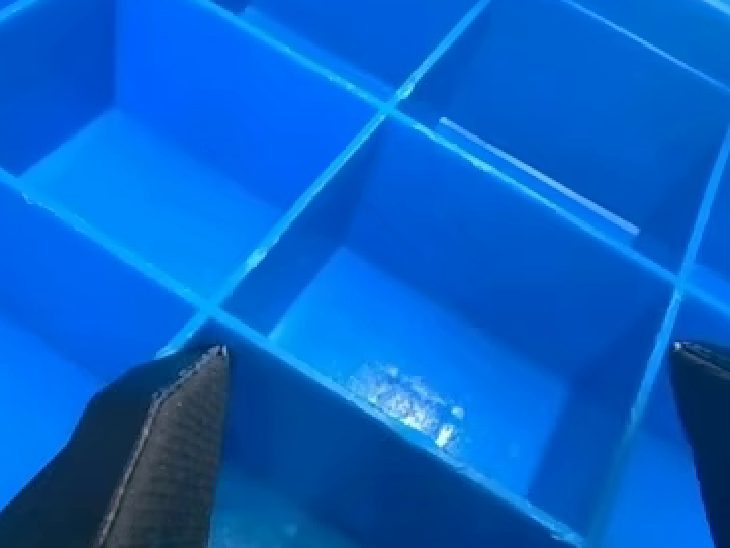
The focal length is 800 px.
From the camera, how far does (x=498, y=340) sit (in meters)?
0.156

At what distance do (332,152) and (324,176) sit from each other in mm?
22

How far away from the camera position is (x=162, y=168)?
0.159m

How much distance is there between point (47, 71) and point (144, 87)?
2.1 centimetres

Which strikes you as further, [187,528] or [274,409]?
[274,409]

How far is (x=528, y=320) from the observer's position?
0.149 meters

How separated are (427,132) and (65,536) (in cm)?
9.3

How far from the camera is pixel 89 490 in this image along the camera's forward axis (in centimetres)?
6.7

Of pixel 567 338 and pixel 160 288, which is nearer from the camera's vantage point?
pixel 160 288

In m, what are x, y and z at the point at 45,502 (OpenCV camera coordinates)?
(-0.027, 0.020, 0.067)

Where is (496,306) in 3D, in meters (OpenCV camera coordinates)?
(0.025, 0.006, 0.151)

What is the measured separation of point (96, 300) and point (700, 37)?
12.1cm

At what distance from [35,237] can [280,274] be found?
0.037 m

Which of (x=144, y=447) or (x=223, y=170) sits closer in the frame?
(x=144, y=447)

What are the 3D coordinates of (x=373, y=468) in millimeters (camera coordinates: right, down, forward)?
(1, 27, 108)

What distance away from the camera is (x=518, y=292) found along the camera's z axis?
0.482 feet

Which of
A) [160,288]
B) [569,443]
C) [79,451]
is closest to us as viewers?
[79,451]

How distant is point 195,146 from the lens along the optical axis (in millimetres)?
161

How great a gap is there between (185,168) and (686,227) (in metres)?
0.097

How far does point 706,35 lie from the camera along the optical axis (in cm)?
15.2

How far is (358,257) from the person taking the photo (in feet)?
0.519

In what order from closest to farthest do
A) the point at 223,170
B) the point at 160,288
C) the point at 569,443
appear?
the point at 160,288 → the point at 569,443 → the point at 223,170

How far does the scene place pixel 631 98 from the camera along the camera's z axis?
0.535ft
